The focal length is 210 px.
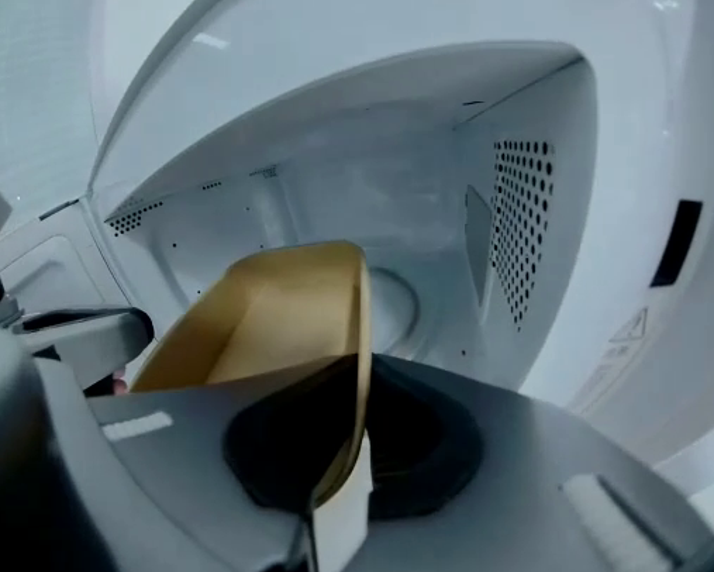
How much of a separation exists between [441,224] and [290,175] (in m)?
0.241

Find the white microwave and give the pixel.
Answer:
[479, 165]

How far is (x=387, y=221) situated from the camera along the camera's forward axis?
0.295 meters

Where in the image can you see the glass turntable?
(396, 306)

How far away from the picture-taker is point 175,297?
20.5 cm

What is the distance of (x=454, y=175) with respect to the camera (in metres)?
0.221

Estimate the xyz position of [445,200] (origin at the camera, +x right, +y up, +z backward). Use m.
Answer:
(0.115, 0.108, -0.246)

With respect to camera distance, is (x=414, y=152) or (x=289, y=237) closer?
(x=414, y=152)

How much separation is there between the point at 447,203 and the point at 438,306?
0.446 ft

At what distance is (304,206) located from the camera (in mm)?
328

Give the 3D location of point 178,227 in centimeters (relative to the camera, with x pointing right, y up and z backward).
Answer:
(-20.5, 6.0, -19.8)

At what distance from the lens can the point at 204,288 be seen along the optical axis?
0.797 ft

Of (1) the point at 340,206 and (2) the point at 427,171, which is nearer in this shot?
(2) the point at 427,171

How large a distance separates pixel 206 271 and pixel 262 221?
0.111m

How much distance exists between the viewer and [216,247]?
249 millimetres

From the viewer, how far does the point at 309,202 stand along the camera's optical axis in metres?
0.323

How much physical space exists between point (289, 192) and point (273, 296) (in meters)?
0.218

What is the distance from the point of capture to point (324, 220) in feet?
1.090

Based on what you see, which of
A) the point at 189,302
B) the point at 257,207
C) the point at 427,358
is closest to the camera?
the point at 427,358

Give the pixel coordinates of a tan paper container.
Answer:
(268, 320)
